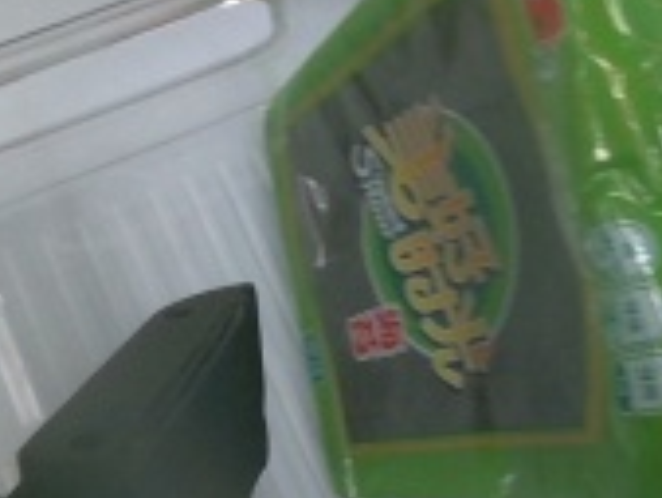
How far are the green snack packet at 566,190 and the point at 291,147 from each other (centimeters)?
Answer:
About 10.4 centimeters, straight-line.
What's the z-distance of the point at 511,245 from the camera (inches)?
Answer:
Approximately 5.8 inches.
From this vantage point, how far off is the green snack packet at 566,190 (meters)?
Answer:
About 0.130 meters.
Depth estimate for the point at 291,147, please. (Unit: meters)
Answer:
0.221 meters.
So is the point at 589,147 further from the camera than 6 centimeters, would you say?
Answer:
Yes.
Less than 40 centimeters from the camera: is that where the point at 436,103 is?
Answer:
Yes.
